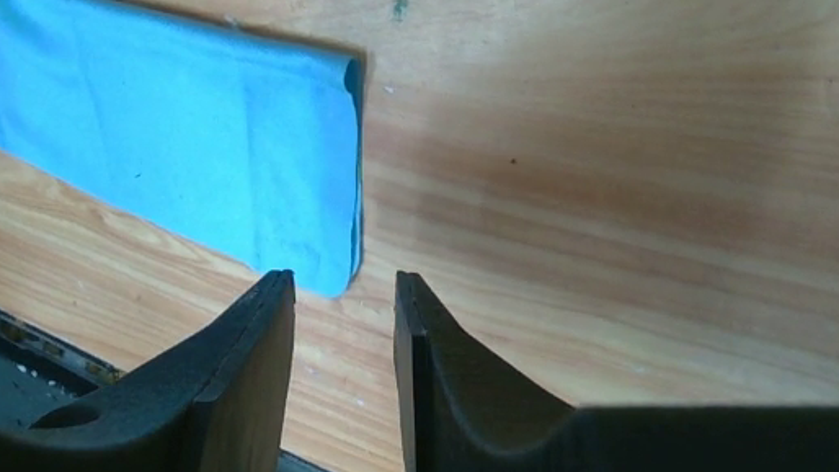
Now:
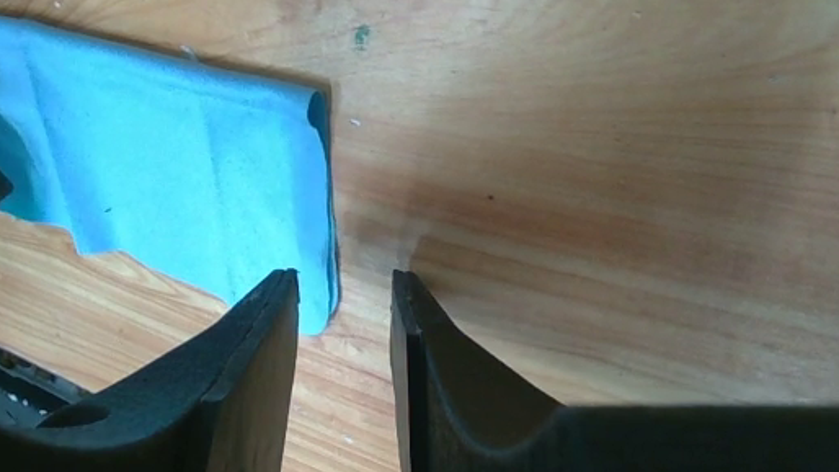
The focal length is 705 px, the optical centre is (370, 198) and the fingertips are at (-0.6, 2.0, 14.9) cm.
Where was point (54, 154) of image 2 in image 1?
[91, 117]
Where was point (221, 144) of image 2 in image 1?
[257, 110]
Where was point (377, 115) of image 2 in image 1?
[410, 82]
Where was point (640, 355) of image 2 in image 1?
[645, 312]
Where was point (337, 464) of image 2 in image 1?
[345, 427]
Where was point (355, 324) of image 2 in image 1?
[374, 286]
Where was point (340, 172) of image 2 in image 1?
[370, 137]
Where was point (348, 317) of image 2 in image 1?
[368, 280]
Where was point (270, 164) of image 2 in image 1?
[303, 130]
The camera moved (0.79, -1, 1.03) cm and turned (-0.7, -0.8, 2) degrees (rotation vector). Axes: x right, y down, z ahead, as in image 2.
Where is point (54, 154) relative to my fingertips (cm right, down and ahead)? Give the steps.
In image 1: (91, 117)
Lens distortion: small
Without the rotation = (91, 117) rotated by (0.7, 0.8, -2) degrees = (99, 118)
Parallax in x = 99 - 54 = 45 px
Pixels from centre = 99 - 370 = -271 px
Depth = (focal length * move right - pixels from centre * move ahead) / parallax = (705 * 0.79 - (-271) * 1.03) / 45 = (556.95 - (-279.13)) / 45 = 836.08 / 45 = 18.6 cm
Right of the camera = (x - centre x) * depth / focal length = (54 - 370) * 18.6 / 705 = -8.3 cm
Down from the camera = (y - centre y) * depth / focal length = (154 - 198) * 18.6 / 705 = -1.2 cm
From the fingertips = (right, down, depth) - fingertips = (-8.3, -1.2, 18.6) - (-0.6, 2.0, 14.9) = (-7.7, -3.2, 3.7) cm
Between the fingers? no
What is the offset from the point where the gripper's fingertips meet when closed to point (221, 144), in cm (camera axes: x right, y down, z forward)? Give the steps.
In image 1: (257, 110)
Lens distortion: small
Without the rotation = (257, 110) rotated by (0.7, 0.8, -2) degrees = (264, 105)
Parallax in x = 264 - 221 = 43 px
Pixels from centre = 264 - 370 = -106 px
Depth = (focal length * move right - pixels from centre * move ahead) / parallax = (705 * 0.79 - (-106) * 1.03) / 43 = (556.95 - (-109.18)) / 43 = 666.13 / 43 = 15.5 cm
Right of the camera = (x - centre x) * depth / focal length = (221 - 370) * 15.5 / 705 = -3.3 cm
Down from the camera = (y - centre y) * depth / focal length = (144 - 198) * 15.5 / 705 = -1.2 cm
From the fingertips = (right, down, depth) - fingertips = (-3.3, -1.2, 15.5) - (-0.6, 2.0, 14.9) = (-2.7, -3.2, 0.6) cm
Between the fingers? no
